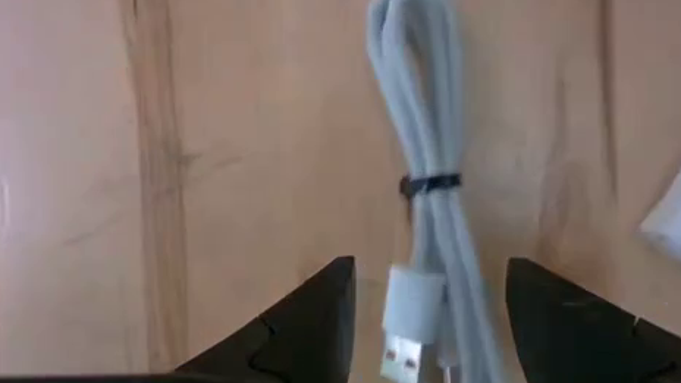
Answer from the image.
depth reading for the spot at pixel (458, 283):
11.0 cm.
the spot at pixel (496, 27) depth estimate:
12.4 cm.
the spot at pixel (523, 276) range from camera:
9.3 cm.
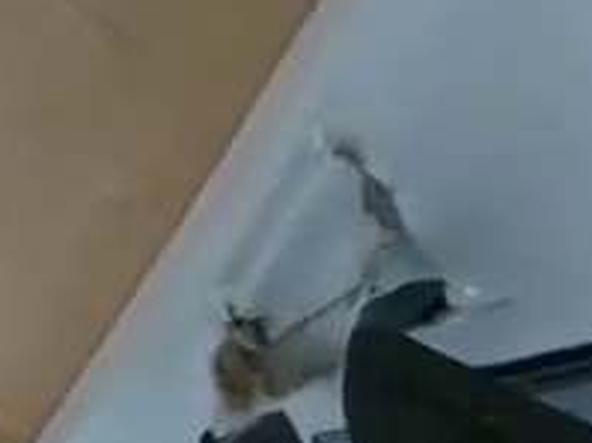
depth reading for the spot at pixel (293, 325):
11.6 cm.
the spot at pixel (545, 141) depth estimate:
11.3 cm.
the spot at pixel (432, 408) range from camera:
9.2 cm.
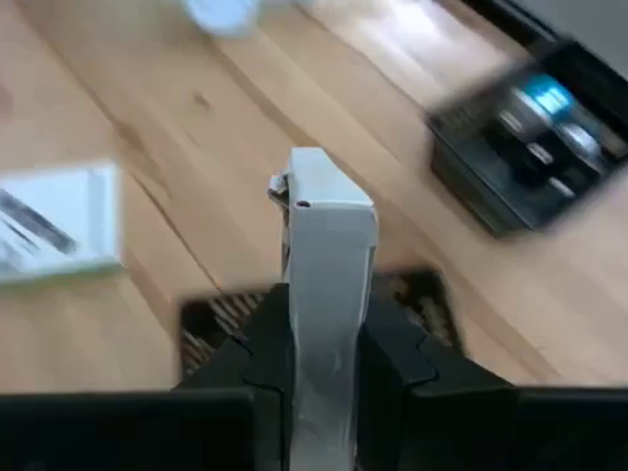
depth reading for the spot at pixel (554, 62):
34.6 cm.
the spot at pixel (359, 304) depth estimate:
8.1 cm.
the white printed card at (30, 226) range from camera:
28.7 cm.
